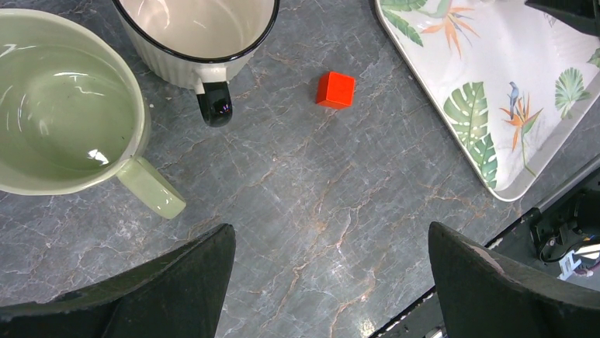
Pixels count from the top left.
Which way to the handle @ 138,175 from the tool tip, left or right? My answer: left.
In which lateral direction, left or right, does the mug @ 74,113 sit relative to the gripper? Should be left.
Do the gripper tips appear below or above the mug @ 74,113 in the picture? The gripper tips appear below the mug @ 74,113 in the picture.
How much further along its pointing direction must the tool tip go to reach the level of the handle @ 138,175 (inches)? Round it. About 2 in.
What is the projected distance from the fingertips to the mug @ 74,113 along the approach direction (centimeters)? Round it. About 11 cm.
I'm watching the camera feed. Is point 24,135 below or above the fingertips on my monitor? Point 24,135 appears above the fingertips in the image.
